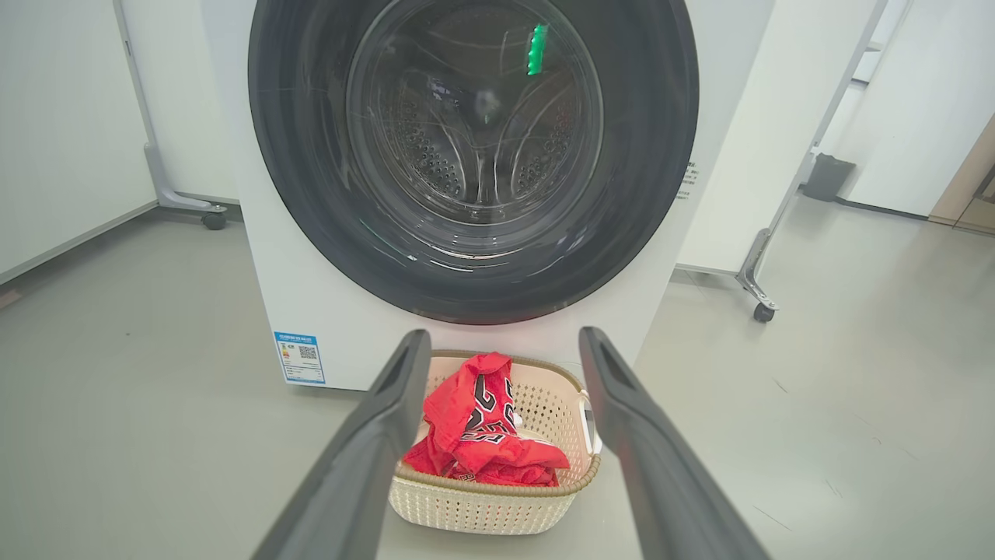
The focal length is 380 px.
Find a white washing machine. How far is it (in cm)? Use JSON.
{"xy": [471, 134], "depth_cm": 46.3}
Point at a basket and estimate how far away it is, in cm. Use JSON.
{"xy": [464, 506], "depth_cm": 40.8}
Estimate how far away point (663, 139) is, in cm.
39.9
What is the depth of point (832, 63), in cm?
81.3
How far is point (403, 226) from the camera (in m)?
0.48
